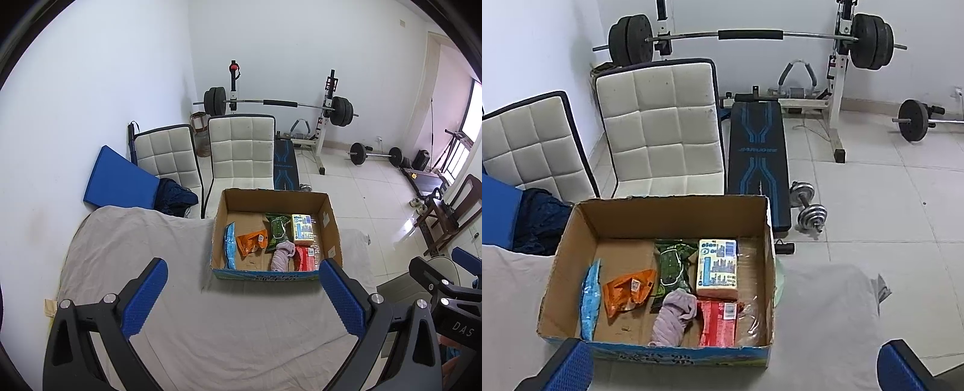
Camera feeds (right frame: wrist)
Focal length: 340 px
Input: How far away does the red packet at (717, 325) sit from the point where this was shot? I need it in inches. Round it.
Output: Approximately 19 inches.
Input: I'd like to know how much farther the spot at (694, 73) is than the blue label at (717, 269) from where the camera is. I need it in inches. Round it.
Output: Approximately 20 inches.
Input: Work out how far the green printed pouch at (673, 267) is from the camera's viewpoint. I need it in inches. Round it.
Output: Approximately 21 inches.
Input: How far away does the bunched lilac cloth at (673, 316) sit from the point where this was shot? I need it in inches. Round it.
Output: Approximately 19 inches.
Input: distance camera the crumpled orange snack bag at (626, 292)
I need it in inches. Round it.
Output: Approximately 21 inches.
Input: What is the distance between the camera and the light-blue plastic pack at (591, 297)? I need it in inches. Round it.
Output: Approximately 21 inches.
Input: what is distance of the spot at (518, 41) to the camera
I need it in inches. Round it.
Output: Approximately 47 inches.
